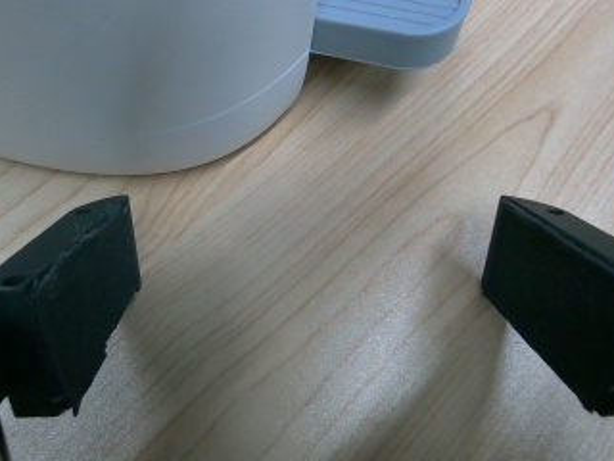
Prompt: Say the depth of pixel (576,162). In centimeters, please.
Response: About 12.1 centimeters from the camera.

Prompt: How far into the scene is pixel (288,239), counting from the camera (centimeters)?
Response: 10.7 centimeters or so.

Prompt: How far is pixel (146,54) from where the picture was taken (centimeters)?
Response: The camera is 7.7 centimeters from pixel (146,54).

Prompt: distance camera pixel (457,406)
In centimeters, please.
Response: Estimated at 9.3 centimeters.

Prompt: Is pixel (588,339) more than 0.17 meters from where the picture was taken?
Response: no

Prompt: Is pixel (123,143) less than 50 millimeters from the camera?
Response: no

